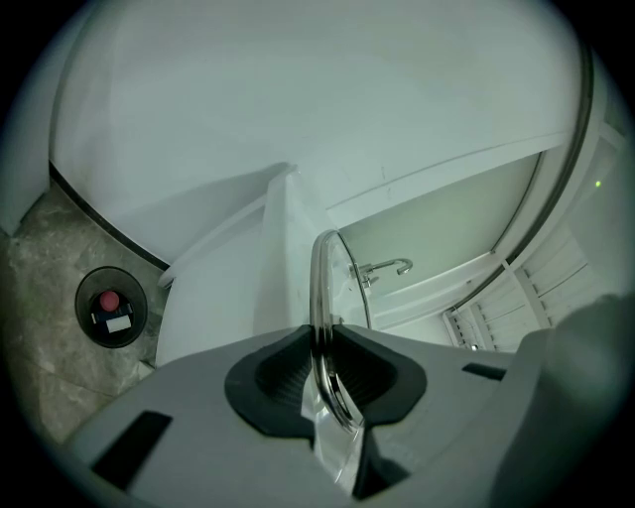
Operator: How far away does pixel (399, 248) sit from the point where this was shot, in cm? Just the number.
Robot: 91.1
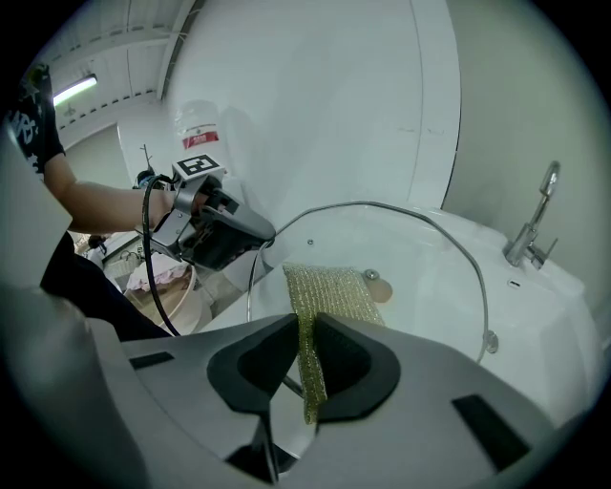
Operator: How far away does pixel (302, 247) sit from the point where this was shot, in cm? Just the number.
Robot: 24.8
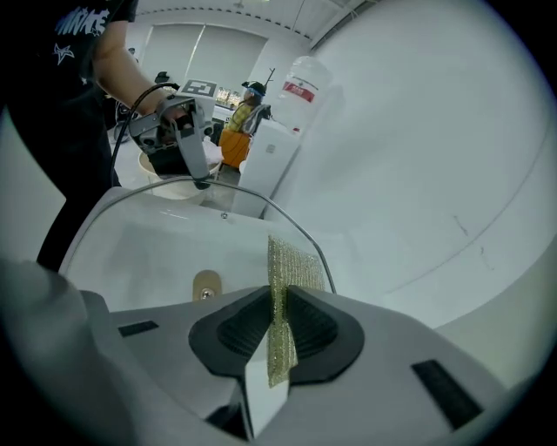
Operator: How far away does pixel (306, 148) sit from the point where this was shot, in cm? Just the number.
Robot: 73.6
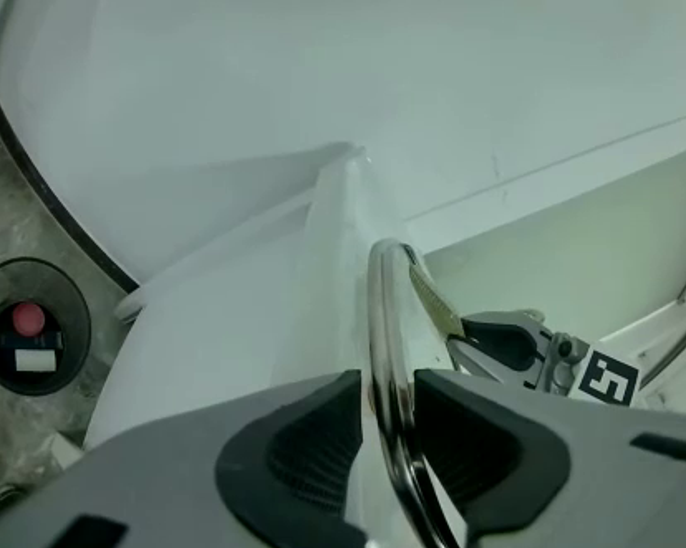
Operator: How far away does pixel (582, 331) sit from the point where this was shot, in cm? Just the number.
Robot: 105.0
